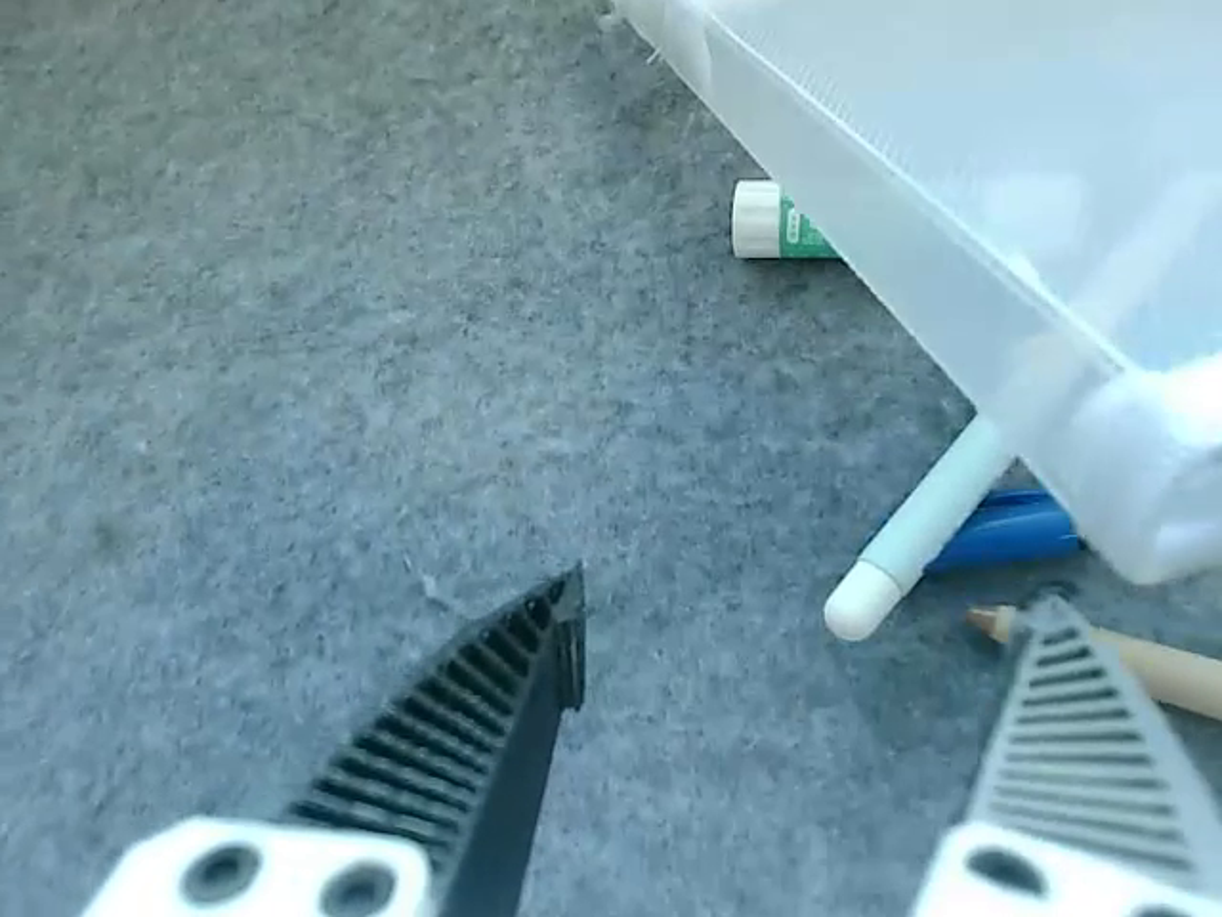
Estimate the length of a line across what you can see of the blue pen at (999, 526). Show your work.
Real size ≈ 1.7 cm
Opposite edges: (995, 491), (1004, 561)
Size in pixels = √((1004 − 995)² + (561 − 491)²) = 71 px
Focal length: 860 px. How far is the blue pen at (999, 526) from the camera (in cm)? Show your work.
Depth = focal length × real size / size in pixels = 860 × 1.7 / 71 = 20.6 cm
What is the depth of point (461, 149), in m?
0.279
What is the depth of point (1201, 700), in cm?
17.2
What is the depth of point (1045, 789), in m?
0.081
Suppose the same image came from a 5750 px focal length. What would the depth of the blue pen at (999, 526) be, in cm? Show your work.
Depth = focal length × real size / size in pixels = 5750 × 1.7 / 71 = 137.7 cm
